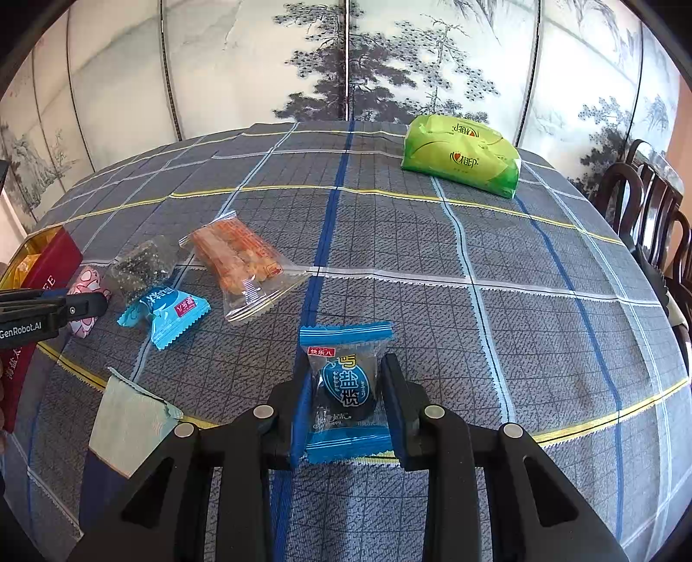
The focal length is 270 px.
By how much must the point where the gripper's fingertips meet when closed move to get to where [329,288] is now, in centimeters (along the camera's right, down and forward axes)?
(-1.2, -3.9, 3.3)

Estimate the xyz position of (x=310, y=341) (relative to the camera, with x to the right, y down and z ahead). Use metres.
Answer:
(-0.016, 0.021, 0.115)

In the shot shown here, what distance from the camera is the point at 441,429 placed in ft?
0.218

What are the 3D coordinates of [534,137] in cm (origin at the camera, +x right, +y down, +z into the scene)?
(55.2, -45.8, 53.8)

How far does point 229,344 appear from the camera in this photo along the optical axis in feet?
0.448

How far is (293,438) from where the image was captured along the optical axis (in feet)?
0.226

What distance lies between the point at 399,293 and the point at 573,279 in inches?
6.69

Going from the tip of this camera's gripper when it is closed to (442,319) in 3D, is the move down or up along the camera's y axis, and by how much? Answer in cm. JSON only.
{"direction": "up", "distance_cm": 2.1}

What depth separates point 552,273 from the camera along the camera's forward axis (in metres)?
0.176

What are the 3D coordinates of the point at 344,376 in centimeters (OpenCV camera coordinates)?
(-0.1, 3.3, 10.2)

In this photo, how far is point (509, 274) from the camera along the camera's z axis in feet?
0.571

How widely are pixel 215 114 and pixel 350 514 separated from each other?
81.1 centimetres

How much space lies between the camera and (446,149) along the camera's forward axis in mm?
238

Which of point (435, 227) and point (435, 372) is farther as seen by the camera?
point (435, 227)

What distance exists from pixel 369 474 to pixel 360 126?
47.7 centimetres

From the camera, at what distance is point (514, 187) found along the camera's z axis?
235 millimetres

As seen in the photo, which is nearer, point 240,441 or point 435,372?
point 240,441

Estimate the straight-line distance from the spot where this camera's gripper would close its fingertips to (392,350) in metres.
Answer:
0.024

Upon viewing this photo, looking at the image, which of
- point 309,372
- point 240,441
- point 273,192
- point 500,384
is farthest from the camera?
point 273,192

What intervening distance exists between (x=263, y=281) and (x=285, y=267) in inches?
0.96

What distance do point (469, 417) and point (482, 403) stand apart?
12 millimetres

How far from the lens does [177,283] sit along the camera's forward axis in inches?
6.50

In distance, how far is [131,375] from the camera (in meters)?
0.118

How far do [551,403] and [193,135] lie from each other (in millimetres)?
899

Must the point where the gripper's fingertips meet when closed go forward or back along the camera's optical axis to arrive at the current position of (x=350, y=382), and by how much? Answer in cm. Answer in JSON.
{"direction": "back", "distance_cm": 2.9}

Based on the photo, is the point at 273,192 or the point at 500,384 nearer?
the point at 500,384

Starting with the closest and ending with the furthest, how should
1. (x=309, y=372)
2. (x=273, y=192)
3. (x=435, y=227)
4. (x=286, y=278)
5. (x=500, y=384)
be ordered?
1. (x=309, y=372)
2. (x=500, y=384)
3. (x=286, y=278)
4. (x=435, y=227)
5. (x=273, y=192)
